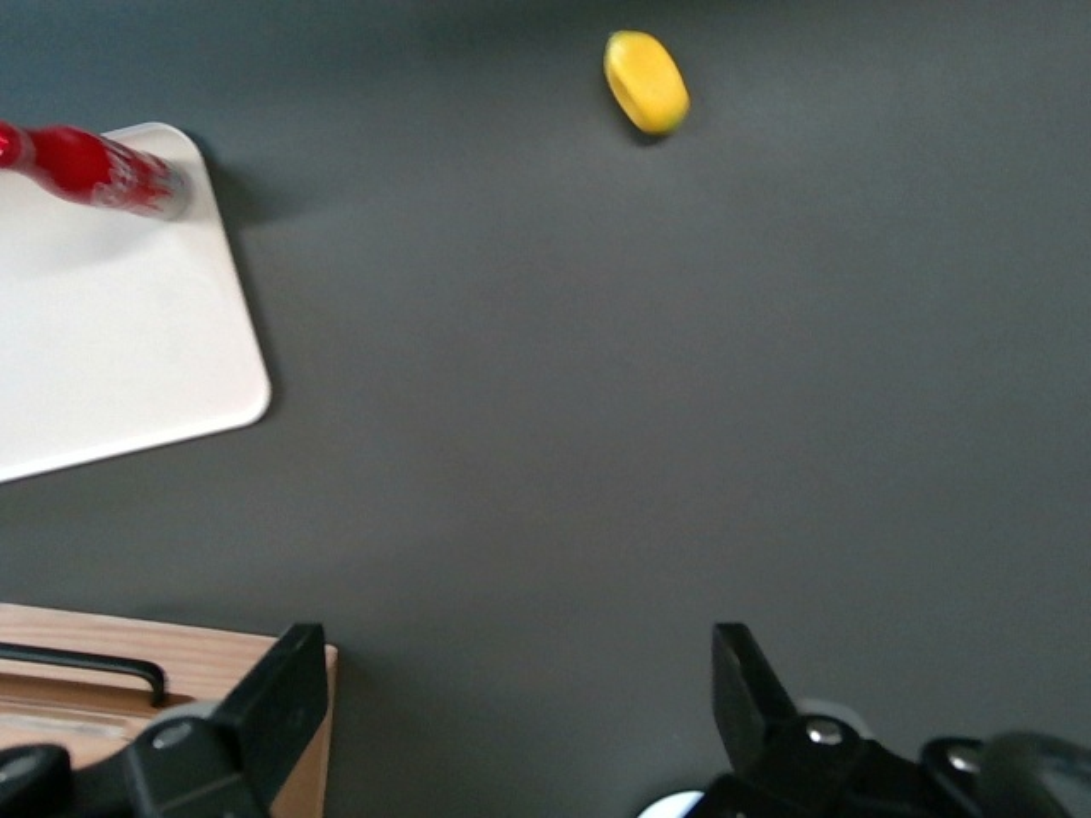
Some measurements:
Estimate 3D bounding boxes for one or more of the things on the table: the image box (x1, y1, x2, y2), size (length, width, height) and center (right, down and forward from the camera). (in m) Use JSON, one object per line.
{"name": "yellow mango", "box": [603, 31, 690, 136], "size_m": [0.085, 0.054, 0.034], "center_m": [0.081, -0.268, 0.542]}

